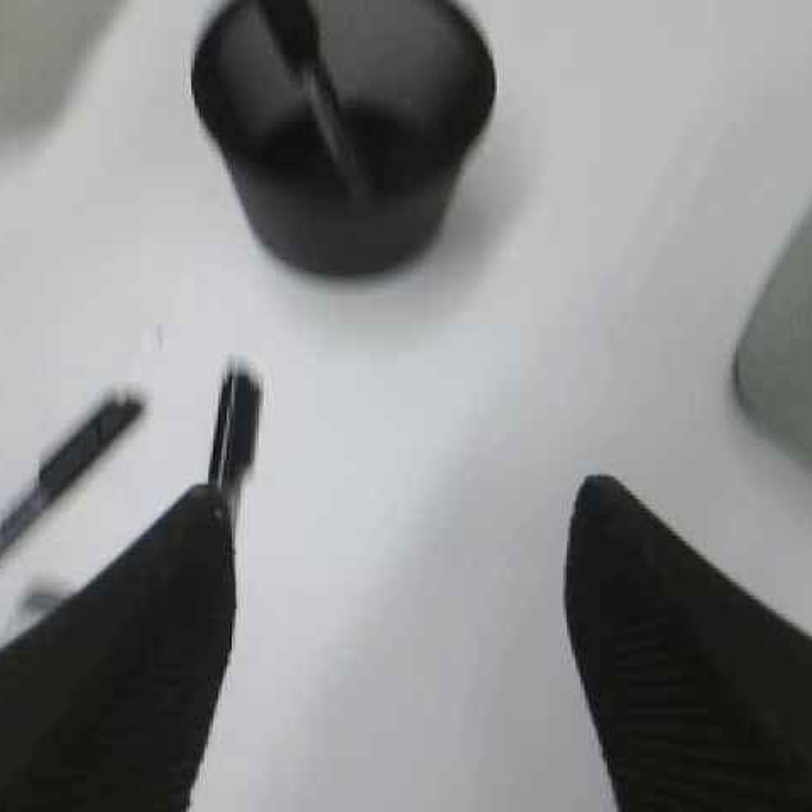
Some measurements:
If this photo were placed immediately to the right of another photo, would the black pen at pixel (115,415) be closer to the join than to this photo's outer edge?
(A) yes (B) no
(A) yes
Suppose the lens faces south horizontally: is the black pen at pixel (115,415) more to the east or west of the image centre?
(A) east (B) west
(A) east
